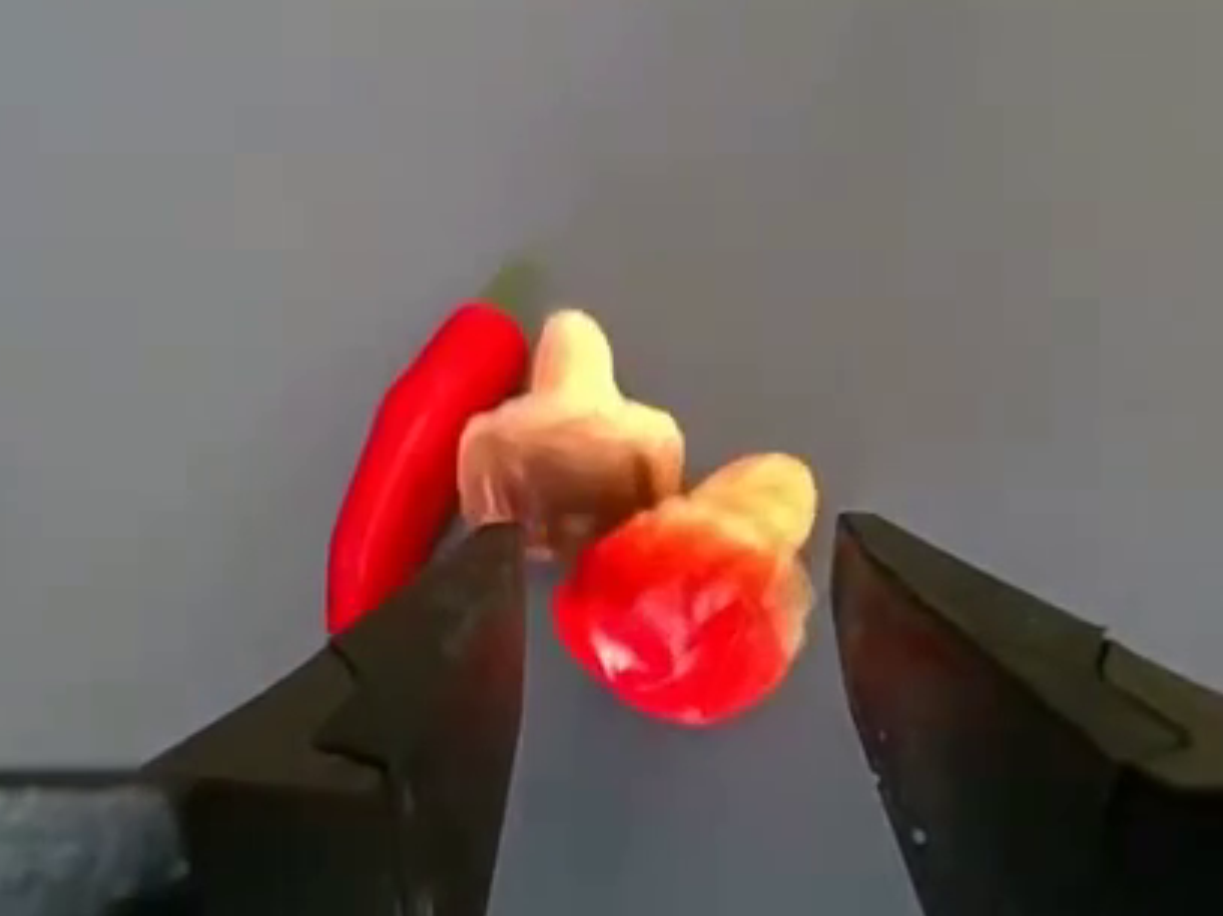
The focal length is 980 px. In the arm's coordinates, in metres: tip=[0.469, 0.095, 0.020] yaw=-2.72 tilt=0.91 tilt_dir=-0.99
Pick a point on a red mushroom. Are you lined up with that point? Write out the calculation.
Red mushroom: at (680, 602)
Going straight down, the gripper lands at: (665, 568)
Gap right in the picture ≈ 0.002 m
Gap up in the picture ≈ -0.004 m
Picture right, in the arm's axes = (cos(yaw), sin(yaw)) = (cos(-2.72), sin(-2.72)) = (-0.912, -0.409)
Picture up, in the arm's axes = (-sin(yaw), cos(yaw)) = (0.409, -0.912)
Move = gap right × picture right + gap up × picture up = 0.002 × (-0.912, -0.409) + (-0.004) × (0.409, -0.912) = (-0.003, 0.003) m
Target = tip + move = (0.469, 0.095) + (-0.003, 0.003) = (0.466, 0.098) m
Distance to move = √((-0.003)² + 0.003²) = 0.004 m
Lined up (within 0.02 m)? 0.004 < 0.02, so yes
